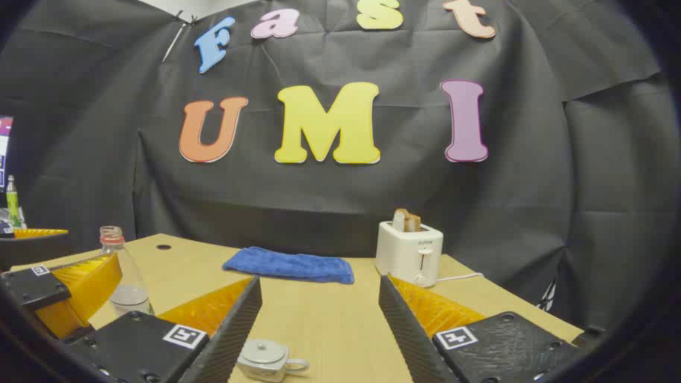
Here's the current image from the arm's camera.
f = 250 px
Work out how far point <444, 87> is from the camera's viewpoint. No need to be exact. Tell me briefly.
Estimated at 66 centimeters.

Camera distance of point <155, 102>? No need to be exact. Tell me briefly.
84 centimeters.

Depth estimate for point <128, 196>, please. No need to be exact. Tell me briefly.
Roughly 77 centimeters from the viewpoint.

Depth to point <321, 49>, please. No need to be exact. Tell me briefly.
That's 77 centimeters.

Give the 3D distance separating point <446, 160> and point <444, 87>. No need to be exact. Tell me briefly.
Roughly 28 centimeters.

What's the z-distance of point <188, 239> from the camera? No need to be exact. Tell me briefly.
I'd say 84 centimeters.

